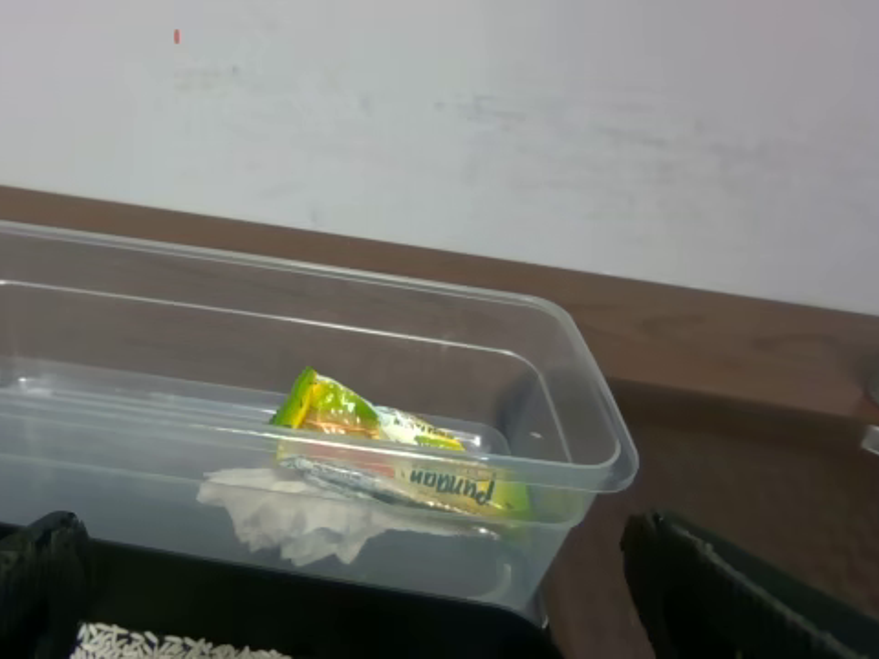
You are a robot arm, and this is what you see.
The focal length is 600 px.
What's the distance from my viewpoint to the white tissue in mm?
252 mm

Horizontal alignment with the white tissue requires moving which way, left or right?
left

